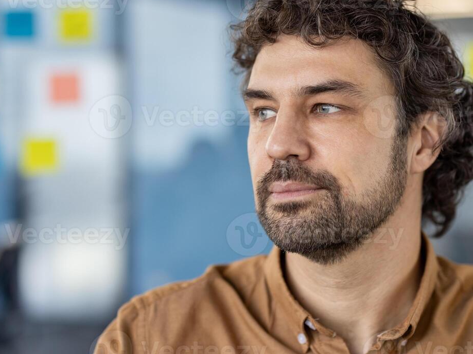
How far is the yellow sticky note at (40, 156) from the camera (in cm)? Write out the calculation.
Endpoints: (39, 137), (39, 173)
Physical size ≈ 16.3 cm
Size in pixels = 173 − 137 = 36 px
Focal length ≈ 650 px
Depth = focal length × physical size / size in pixels = 650 × 16.3 / 36 = 294.3 cm
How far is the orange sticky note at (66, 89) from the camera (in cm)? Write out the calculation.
Endpoints: (64, 71), (64, 103)
Physical size ≈ 14.5 cm
Size in pixels = 103 − 71 = 32 px
Depth = focal length × physical size / size in pixels = 650 × 14.5 / 32 = 294.5 cm
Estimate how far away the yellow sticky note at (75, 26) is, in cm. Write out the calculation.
Endpoints: (58, 24), (93, 24)
Physical size ≈ 15.5 cm
Size in pixels = 93 − 58 = 35 px
Depth = focal length × physical size / size in pixels = 650 × 15.5 / 35 = 287.9 cm
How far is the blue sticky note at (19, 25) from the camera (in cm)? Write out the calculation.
Endpoints: (3, 23), (35, 23)
Physical size ≈ 14.3 cm
Size in pixels = 35 − 3 = 32 px
Depth = focal length × physical size / size in pixels = 650 × 14.3 / 32 = 290.5 cm
